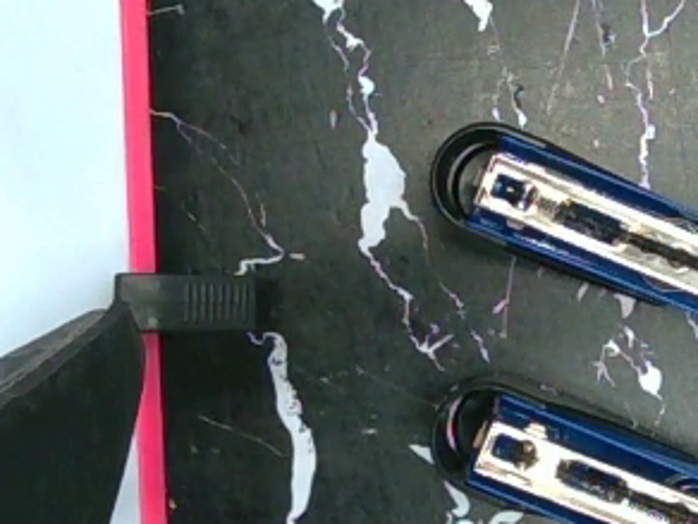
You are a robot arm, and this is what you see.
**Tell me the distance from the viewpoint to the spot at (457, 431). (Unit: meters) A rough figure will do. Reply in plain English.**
The spot at (457, 431) sits 0.25 meters from the camera.

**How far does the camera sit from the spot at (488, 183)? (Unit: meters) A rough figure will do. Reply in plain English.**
In camera coordinates, the spot at (488, 183) has a depth of 0.24 meters.

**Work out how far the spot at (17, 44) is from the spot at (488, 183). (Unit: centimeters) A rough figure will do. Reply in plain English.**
The distance from the spot at (17, 44) to the spot at (488, 183) is 11 centimeters.

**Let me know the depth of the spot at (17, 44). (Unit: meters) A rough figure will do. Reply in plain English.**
Relative to the camera, the spot at (17, 44) sits at a depth of 0.22 meters.

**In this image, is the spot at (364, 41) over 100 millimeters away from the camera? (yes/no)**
Yes

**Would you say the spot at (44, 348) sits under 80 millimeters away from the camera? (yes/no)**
No

